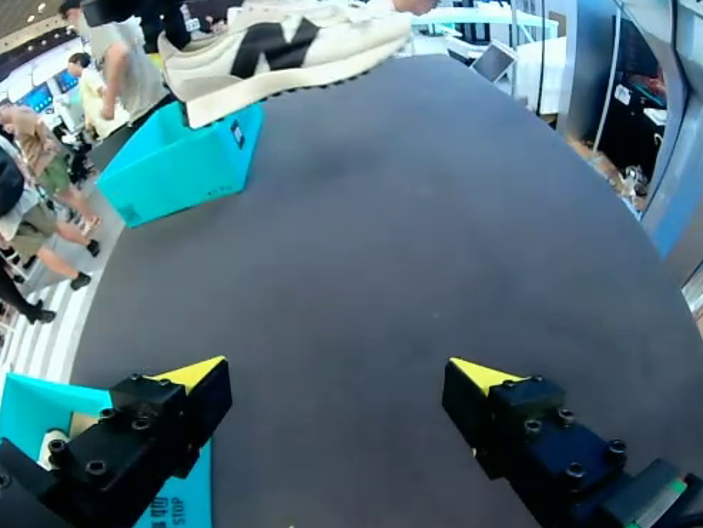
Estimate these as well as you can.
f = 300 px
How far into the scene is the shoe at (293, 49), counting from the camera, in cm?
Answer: It's roughly 24.0 cm from the lens.
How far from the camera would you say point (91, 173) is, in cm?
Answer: The camera is 332.6 cm from point (91, 173).
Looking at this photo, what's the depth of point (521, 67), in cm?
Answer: Maybe 146.0 cm.
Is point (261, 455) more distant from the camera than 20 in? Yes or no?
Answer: no
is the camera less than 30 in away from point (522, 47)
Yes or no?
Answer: no
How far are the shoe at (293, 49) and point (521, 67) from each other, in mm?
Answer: roughly 2025 mm
